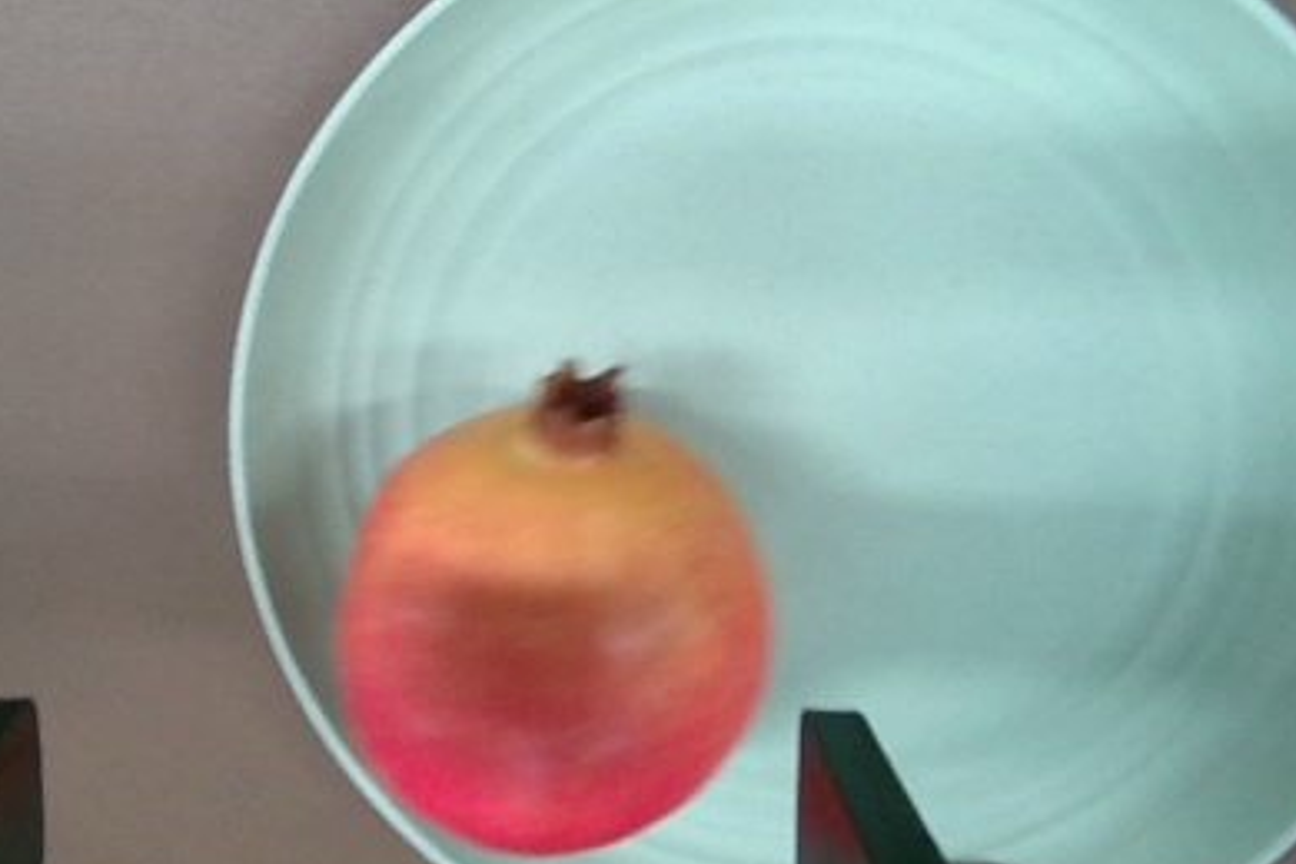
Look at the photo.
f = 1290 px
How far is the fruit located at (556, 613) to the green plate located at (948, 197)?
Just about 4.4 in.
Quick one: the green plate or the fruit located at (556, 613), which is farther out from the camera?
The green plate is the farther one.
teleop here, will the fruit located at (556, 613) fit between the pads at 5 in open?
Yes
